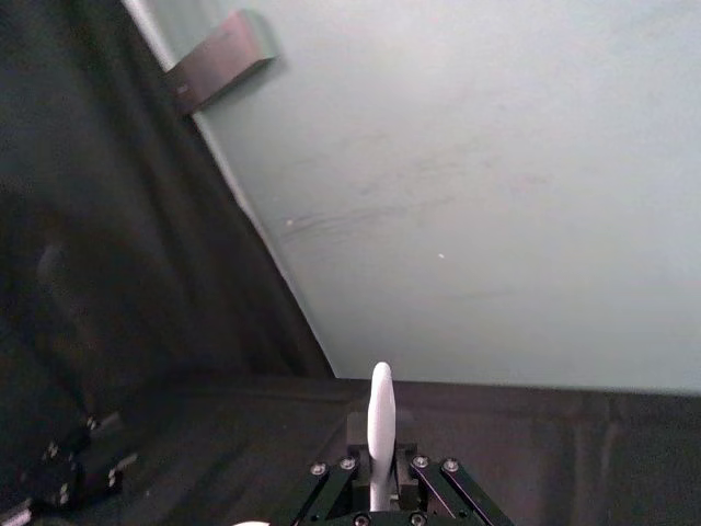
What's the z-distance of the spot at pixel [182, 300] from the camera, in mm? 972 mm from the camera.
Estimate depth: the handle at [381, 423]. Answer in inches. About 5.6 in from the camera.
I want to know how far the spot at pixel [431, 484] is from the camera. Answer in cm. Its depth is about 12.4 cm.
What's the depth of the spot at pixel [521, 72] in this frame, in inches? Depth: 23.4 in.
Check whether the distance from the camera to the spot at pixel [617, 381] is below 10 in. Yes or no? no
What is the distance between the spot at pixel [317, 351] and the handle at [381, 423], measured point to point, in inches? The distance is about 37.9 in.
